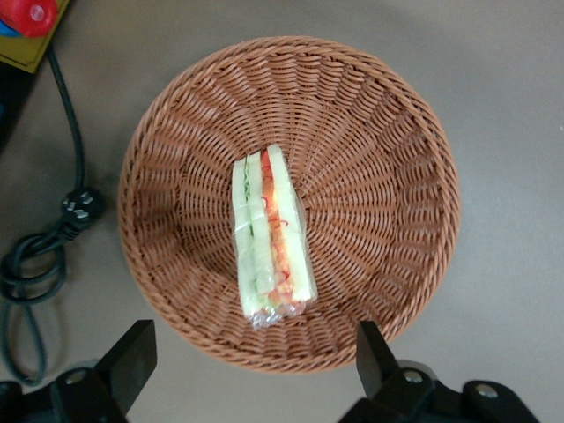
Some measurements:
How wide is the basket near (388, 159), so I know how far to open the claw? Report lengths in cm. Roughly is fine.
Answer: About 29 cm.
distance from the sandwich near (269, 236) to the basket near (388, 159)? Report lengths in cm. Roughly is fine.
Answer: About 15 cm.
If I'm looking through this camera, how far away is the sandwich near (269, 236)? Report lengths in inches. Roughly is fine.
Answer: About 10 in.
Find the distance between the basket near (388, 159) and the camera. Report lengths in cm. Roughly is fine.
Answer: About 33 cm.
